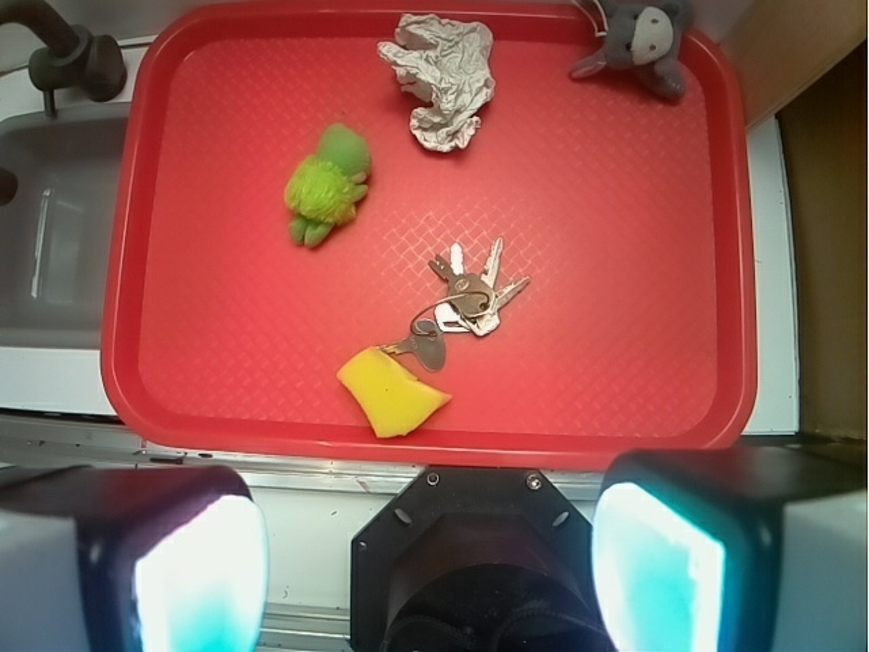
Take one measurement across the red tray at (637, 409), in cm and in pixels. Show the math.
Actual size ≈ 43.2 cm
Edges: (117, 216), (751, 246)
Size in the image = √((751 - 117)² + (246 - 216)²) = 635 px
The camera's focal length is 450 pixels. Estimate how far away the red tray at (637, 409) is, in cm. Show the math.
Distance from the camera = focal length · actual size / size in the image = 450 · 43.2 / 635 = 30.6 cm
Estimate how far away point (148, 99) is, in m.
0.31
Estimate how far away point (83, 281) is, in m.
0.32
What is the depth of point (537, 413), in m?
0.29
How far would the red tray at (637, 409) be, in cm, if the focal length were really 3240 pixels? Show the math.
Distance from the camera = focal length · actual size / size in the image = 3240 · 43.2 / 635 = 220.4 cm
